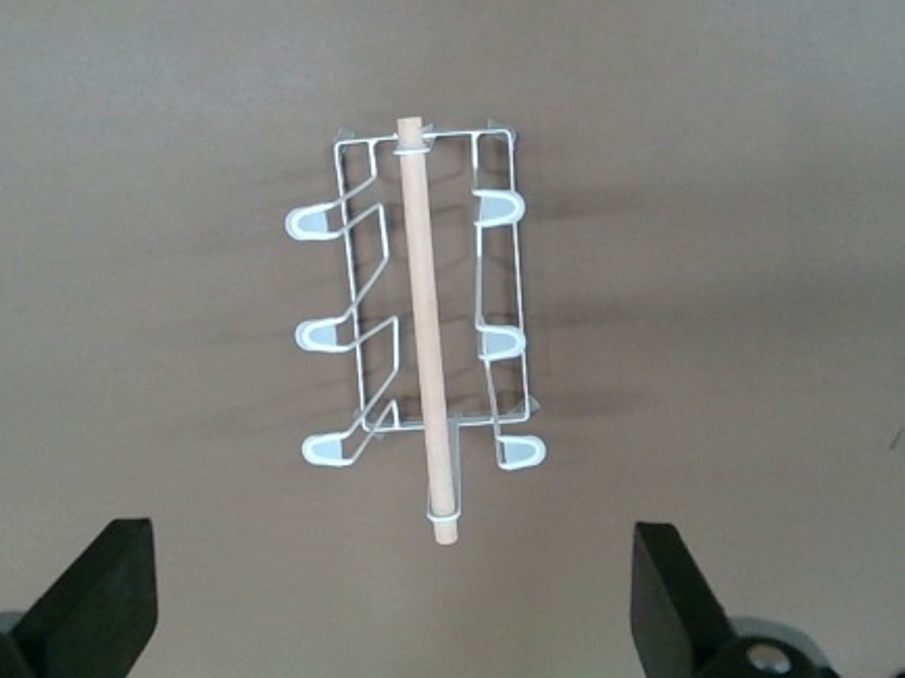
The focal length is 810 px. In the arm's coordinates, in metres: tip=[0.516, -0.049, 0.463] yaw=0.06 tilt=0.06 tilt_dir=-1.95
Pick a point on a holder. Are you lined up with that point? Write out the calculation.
Holder: at (418, 309)
Where the gripper would land: (439, 302)
Offset right in the picture: about -0.011 m
Offset up in the picture: about -0.003 m
Picture right, in the arm's axes = (cos(yaw), sin(yaw)) = (cos(0.06), sin(0.06)) = (0.998, 0.060)
Picture up, in the arm's axes = (-sin(yaw), cos(yaw)) = (-0.060, 0.998)
Move = offset right * picture right + offset up * picture up = -0.011 * (0.998, 0.060) + (-0.003) * (-0.060, 0.998) = (-0.011, -0.004) m
Target = tip + move = (0.516, -0.049) + (-0.011, -0.004) = (0.505, -0.053) m
Length of the move = sqrt((-0.011)^2 + (-0.004)^2) = 0.012 m
Lined up (within 0.02 m)? 0.012 < 0.02, so yes
